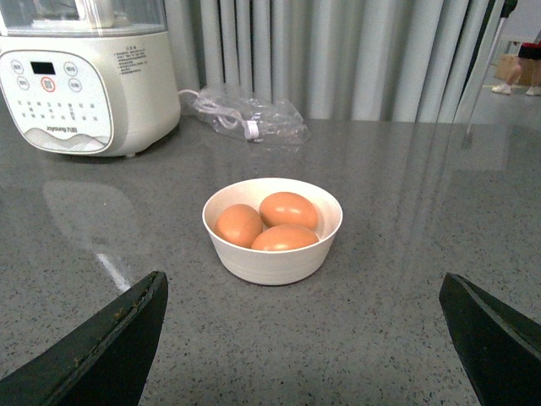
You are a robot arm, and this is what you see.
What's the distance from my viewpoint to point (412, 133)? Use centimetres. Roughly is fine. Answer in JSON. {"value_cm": 61}
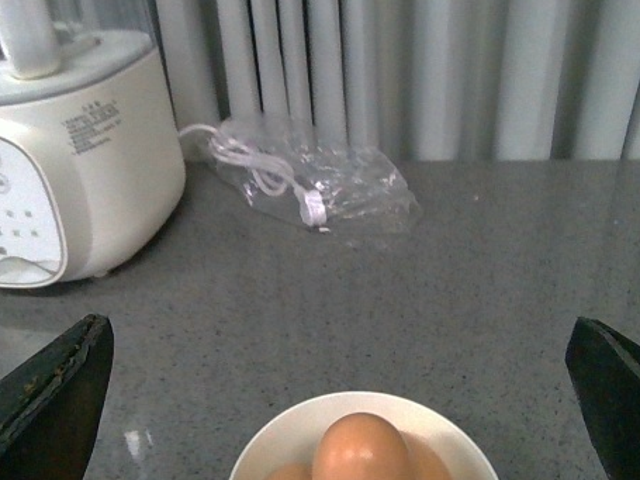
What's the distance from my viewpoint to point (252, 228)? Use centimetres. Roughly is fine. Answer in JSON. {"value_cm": 52}
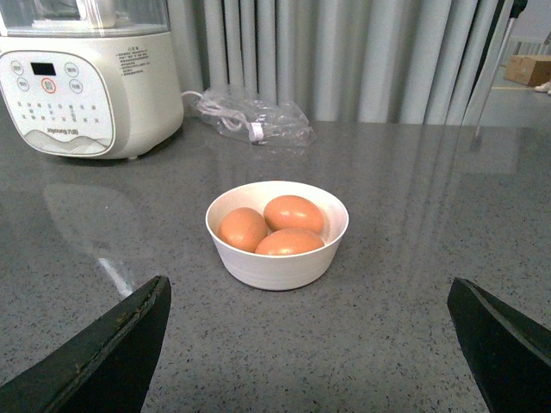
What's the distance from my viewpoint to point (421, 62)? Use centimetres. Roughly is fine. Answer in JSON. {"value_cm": 62}
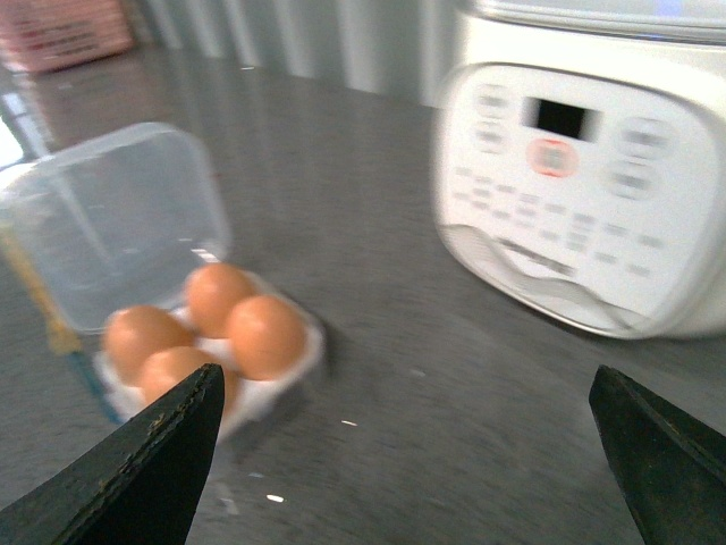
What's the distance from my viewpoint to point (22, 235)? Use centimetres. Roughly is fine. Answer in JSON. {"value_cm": 21}
